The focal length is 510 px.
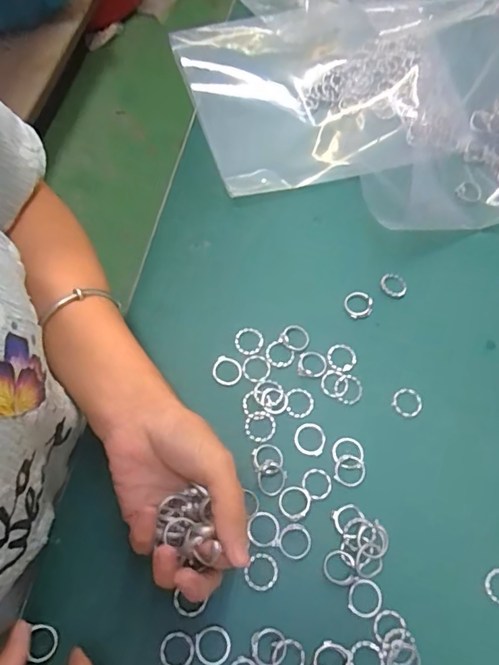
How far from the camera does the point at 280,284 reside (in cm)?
42.5

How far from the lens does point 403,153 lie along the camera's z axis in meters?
0.470

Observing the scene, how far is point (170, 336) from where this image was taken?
39.8 centimetres

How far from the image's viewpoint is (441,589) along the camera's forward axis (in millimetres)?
339

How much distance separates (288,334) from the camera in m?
0.403

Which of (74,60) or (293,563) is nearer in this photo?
(293,563)

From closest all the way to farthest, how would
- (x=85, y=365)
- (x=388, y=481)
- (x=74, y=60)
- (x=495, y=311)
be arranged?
(x=85, y=365) < (x=388, y=481) < (x=495, y=311) < (x=74, y=60)

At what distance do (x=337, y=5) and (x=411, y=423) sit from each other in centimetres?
42.7

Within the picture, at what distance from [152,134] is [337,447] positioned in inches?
51.72

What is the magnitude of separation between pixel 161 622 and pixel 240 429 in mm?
133

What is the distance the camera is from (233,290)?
1.382ft

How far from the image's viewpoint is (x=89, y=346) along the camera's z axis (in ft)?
1.062

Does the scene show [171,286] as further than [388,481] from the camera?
Yes

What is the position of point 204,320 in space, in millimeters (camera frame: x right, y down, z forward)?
(-36, -10, 408)

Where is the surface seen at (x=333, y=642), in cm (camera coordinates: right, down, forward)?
(5.3, 19.5, 32.0)

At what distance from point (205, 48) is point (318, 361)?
0.351 m

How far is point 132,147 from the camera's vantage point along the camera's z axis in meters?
1.470

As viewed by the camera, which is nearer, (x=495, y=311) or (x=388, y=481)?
(x=388, y=481)

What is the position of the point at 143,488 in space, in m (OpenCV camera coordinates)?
(-0.063, 0.093, 0.304)

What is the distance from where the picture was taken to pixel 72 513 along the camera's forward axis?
347mm

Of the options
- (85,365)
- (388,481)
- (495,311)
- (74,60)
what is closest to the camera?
(85,365)

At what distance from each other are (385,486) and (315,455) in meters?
0.054

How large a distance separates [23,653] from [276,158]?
412 mm
